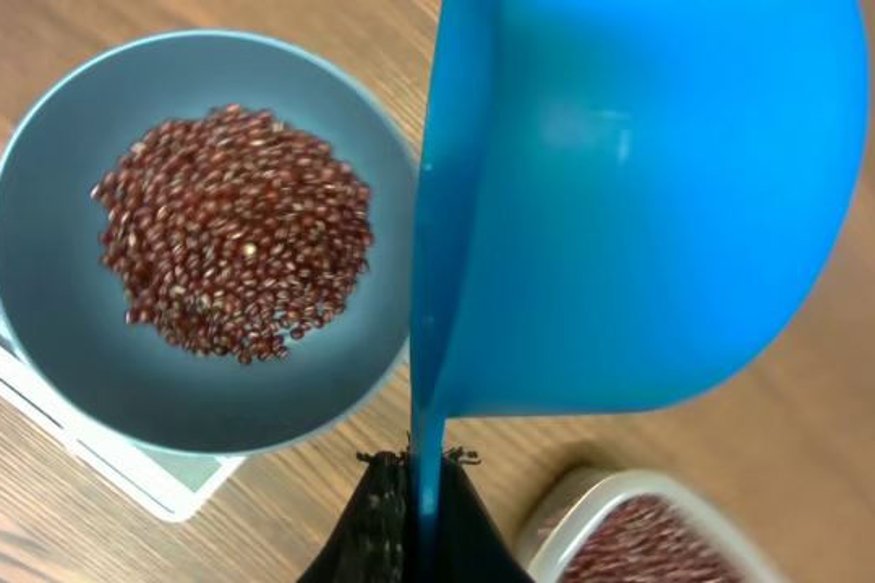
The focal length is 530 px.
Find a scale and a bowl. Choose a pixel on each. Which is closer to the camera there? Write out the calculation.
Scale: at (169, 483), depth ≈ 28.1 cm
Bowl: at (209, 405), depth ≈ 23.3 cm
Depths: 23.3 < 28.1
Closer: bowl
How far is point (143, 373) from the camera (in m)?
0.232
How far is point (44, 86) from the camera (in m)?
0.279
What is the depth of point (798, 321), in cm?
37.3
